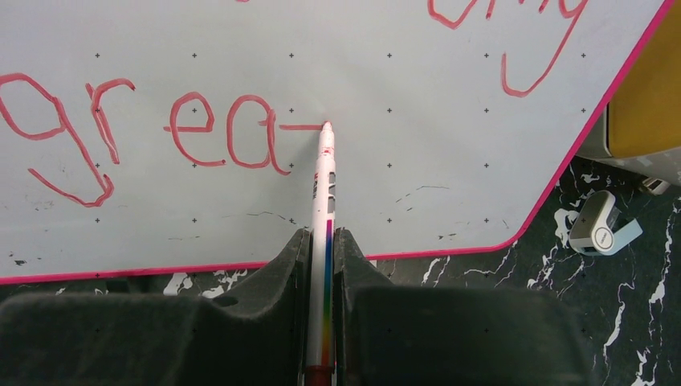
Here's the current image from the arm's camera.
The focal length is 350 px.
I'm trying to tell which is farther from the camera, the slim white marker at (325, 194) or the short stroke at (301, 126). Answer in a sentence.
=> Of the slim white marker at (325, 194) and the short stroke at (301, 126), the one sitting further away is the short stroke.
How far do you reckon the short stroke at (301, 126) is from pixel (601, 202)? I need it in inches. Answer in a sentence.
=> Measured point to point, the short stroke at (301, 126) and pixel (601, 202) are 12.6 inches apart.
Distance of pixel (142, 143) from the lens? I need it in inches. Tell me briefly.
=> The distance between the lens and pixel (142, 143) is 7.3 inches.
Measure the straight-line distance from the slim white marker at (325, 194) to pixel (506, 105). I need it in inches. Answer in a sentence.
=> The direct distance between the slim white marker at (325, 194) and pixel (506, 105) works out to 4.7 inches.
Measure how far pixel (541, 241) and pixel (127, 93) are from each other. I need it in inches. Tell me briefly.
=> distance from pixel (541, 241) to pixel (127, 93) is roughly 14.3 inches
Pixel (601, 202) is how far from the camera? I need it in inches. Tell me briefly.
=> Looking through the camera, pixel (601, 202) is about 13.4 inches away.
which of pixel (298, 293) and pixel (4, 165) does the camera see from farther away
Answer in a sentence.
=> Between pixel (298, 293) and pixel (4, 165), the greater distance from the camera belongs to pixel (4, 165).
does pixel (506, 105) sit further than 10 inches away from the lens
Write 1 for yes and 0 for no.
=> 0
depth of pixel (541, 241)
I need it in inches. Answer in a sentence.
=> In this image, the depth of pixel (541, 241) is roughly 13.5 inches.
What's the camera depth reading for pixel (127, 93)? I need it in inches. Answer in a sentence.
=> From where the picture was taken, pixel (127, 93) is about 6.5 inches away.
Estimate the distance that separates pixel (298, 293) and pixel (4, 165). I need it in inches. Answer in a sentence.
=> The direct distance between pixel (298, 293) and pixel (4, 165) works out to 7.6 inches.
